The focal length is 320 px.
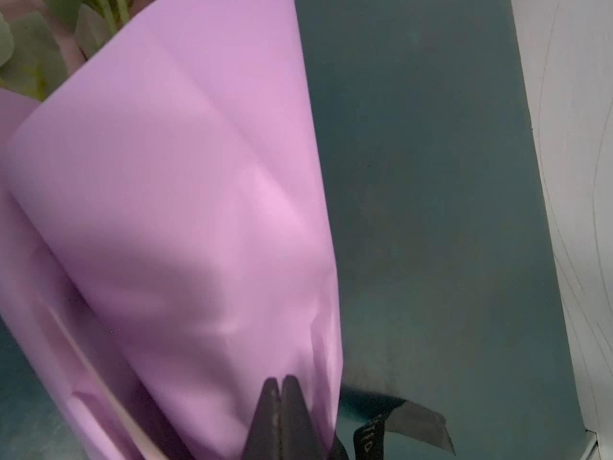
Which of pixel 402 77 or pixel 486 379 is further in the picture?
pixel 486 379

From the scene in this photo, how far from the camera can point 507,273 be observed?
42.9 centimetres

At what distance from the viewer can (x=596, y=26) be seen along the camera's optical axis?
1.665 feet

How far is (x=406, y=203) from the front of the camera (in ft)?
1.03

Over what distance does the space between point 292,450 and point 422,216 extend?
28.7 cm

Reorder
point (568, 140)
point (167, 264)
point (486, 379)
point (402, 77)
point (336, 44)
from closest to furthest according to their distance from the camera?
1. point (167, 264)
2. point (336, 44)
3. point (402, 77)
4. point (486, 379)
5. point (568, 140)

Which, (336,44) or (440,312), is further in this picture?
(440,312)

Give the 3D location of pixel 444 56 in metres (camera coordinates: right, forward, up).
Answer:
(0.159, 0.386, 0.190)

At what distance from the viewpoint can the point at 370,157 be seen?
0.939 ft

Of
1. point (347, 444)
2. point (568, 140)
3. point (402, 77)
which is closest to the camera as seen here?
point (347, 444)

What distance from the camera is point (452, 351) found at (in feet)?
1.10

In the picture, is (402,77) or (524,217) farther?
(524,217)

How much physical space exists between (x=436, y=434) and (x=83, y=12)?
376mm

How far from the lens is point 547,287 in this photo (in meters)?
0.50

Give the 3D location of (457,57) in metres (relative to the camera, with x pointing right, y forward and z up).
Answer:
(0.183, 0.406, 0.198)

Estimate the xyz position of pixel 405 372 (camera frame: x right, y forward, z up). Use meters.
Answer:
(0.083, 0.288, -0.114)

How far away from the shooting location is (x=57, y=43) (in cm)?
11.8

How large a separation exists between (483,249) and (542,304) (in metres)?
0.17

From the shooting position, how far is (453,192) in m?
0.37

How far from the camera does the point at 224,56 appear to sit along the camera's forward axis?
0.10 meters

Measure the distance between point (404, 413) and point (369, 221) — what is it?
15.0 centimetres

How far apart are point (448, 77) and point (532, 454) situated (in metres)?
0.44

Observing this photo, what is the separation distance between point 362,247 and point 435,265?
106mm
